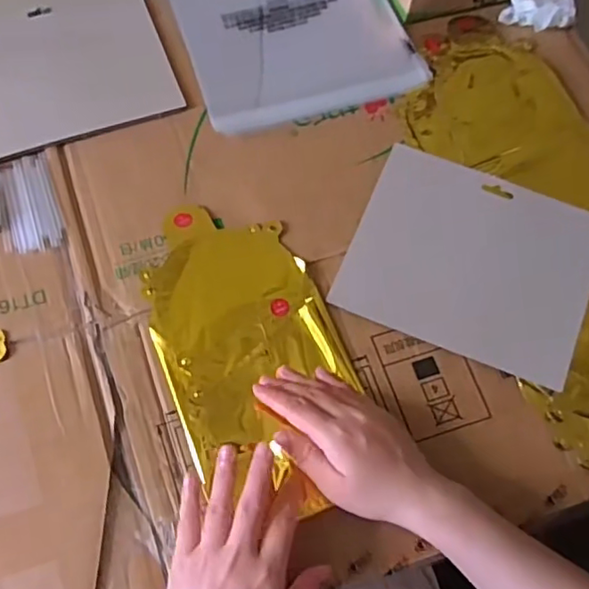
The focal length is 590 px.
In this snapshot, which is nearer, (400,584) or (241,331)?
(241,331)

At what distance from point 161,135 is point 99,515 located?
1.095ft

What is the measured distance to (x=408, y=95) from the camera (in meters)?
0.59

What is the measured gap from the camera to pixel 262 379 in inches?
17.50

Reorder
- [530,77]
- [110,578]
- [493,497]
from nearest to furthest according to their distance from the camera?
[110,578] < [493,497] < [530,77]

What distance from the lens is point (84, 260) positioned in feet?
1.60

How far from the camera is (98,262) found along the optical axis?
488mm

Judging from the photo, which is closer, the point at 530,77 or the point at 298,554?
the point at 298,554

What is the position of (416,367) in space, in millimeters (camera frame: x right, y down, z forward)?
(96, 61, 470)

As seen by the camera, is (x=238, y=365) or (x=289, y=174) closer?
(x=238, y=365)

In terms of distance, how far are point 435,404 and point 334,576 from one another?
0.499 ft

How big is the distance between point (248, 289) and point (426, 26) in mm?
328

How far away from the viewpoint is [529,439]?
45.5 centimetres

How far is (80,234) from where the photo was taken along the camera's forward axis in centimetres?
49.8

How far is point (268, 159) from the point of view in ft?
1.79

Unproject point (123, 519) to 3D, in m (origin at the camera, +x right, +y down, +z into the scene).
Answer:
(-0.124, 0.165, 0.404)

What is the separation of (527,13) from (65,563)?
0.64 meters

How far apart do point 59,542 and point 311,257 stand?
0.29m

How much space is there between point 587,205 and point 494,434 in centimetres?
22.6

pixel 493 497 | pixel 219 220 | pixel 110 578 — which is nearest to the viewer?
pixel 110 578

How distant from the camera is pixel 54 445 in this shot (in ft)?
1.37

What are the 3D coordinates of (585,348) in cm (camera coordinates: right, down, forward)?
(22.7, 4.7, 47.8)

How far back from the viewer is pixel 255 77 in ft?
2.60
